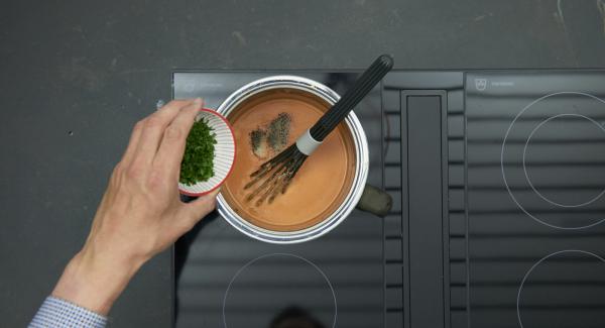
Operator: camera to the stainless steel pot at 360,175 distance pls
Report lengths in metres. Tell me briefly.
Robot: About 1.034 m.
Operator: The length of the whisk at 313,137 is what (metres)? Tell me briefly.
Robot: Around 0.249 m, longest side.
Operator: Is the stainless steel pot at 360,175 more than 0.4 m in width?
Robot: Nope
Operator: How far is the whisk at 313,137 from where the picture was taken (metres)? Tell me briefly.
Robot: Somewhere near 1.016 m.
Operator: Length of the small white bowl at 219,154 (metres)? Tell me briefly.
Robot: About 0.097 m, I think.
